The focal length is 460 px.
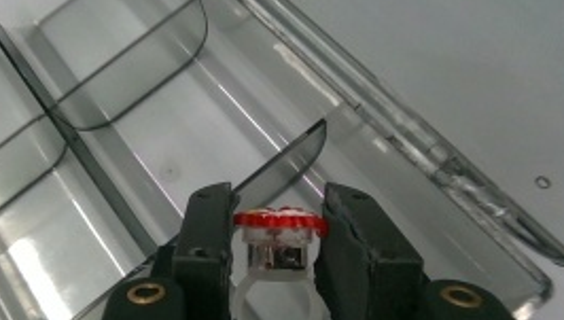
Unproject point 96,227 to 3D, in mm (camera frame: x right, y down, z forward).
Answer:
(-61, 22, 144)

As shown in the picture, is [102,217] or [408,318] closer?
[408,318]

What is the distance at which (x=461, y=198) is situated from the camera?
99mm

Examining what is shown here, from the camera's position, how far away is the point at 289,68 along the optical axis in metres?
0.158

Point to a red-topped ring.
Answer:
(274, 236)

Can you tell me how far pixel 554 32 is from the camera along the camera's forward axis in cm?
15.8

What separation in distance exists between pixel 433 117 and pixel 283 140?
47 millimetres

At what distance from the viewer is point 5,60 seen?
0.173m

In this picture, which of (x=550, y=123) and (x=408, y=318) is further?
(x=550, y=123)

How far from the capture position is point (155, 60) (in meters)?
0.152

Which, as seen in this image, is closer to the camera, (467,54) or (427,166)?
(427,166)

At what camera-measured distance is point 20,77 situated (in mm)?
168

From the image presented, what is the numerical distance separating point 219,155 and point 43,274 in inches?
2.73

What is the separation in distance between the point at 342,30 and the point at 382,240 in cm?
10.6

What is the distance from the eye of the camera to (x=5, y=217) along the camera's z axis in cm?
14.8

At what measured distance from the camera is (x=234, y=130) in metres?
0.153

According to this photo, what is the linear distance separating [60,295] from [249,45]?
0.104 m

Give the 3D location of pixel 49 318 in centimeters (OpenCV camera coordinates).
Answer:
(-7.3, 5.0, 13.5)
